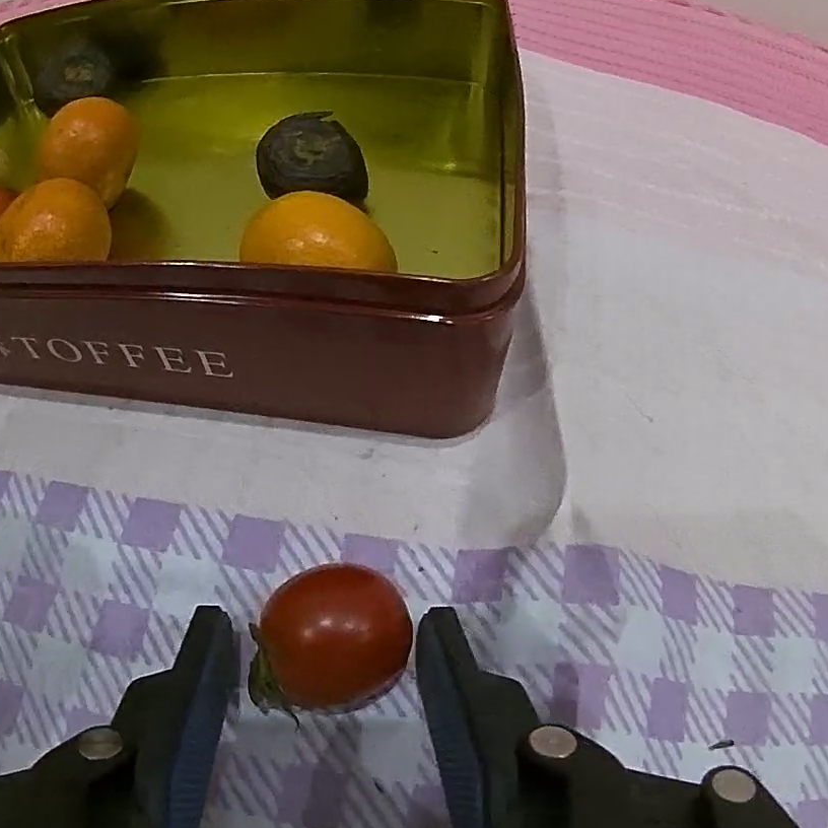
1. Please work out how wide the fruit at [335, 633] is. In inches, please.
1.2 inches
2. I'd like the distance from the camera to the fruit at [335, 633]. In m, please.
I'd say 0.107 metres.
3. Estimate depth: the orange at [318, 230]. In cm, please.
Depth: 14.2 centimetres.
